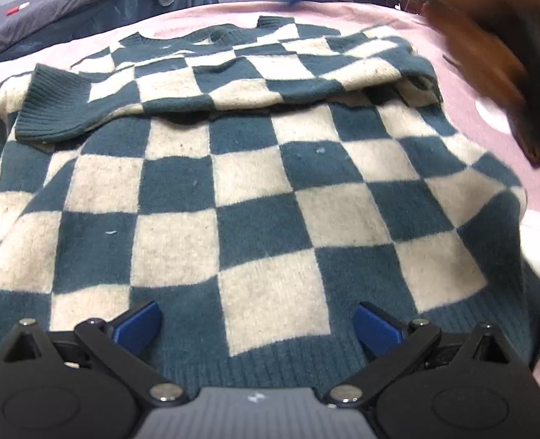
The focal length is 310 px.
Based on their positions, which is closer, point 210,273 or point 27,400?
point 27,400

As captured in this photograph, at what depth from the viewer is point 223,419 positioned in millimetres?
50

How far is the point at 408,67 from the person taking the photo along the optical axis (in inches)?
9.37

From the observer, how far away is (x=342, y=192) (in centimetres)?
18.9

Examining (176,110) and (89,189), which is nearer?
(89,189)

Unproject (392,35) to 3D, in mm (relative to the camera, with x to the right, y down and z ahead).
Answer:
(153, -225, 301)

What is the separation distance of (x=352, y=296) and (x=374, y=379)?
84mm

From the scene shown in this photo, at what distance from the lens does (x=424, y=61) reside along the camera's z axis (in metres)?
0.245

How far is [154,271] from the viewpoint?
0.150m

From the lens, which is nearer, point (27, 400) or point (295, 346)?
point (27, 400)

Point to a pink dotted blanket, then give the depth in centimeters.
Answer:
(409,19), 38.9 centimeters

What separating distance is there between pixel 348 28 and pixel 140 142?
1.233 feet

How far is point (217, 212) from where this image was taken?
178mm

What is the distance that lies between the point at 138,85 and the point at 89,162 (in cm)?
10.4

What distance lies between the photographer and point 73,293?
0.135m

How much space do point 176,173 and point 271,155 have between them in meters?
0.067

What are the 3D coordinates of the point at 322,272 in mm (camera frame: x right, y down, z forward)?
(27, 27, 153)

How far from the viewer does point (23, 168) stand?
0.181 meters
